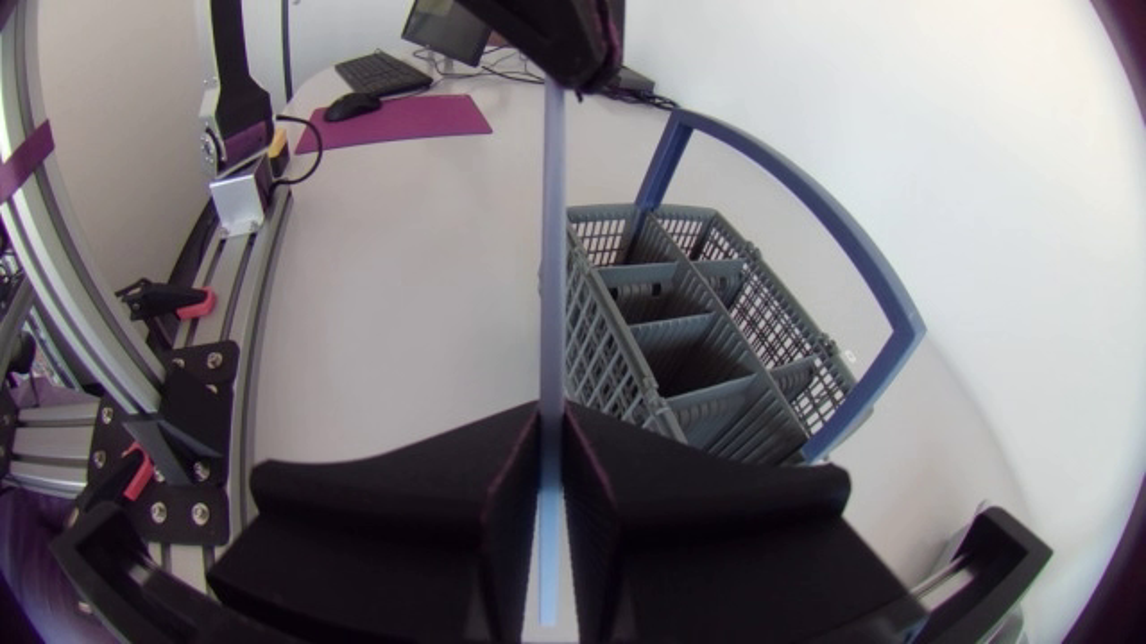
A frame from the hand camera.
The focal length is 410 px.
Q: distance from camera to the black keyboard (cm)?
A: 84.4
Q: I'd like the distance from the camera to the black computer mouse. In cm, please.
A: 64.2
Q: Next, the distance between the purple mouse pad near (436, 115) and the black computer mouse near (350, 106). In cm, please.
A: 17.4
